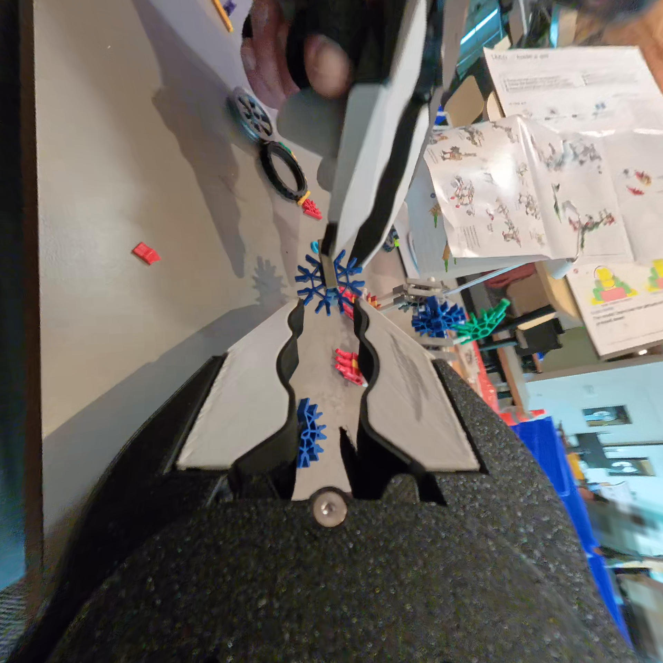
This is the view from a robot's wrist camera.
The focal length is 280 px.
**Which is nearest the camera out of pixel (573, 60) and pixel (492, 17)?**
pixel (573, 60)

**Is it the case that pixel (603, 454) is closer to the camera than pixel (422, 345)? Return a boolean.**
False

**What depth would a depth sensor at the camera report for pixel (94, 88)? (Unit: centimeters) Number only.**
12.4

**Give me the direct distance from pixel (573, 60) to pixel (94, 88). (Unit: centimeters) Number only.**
61.4

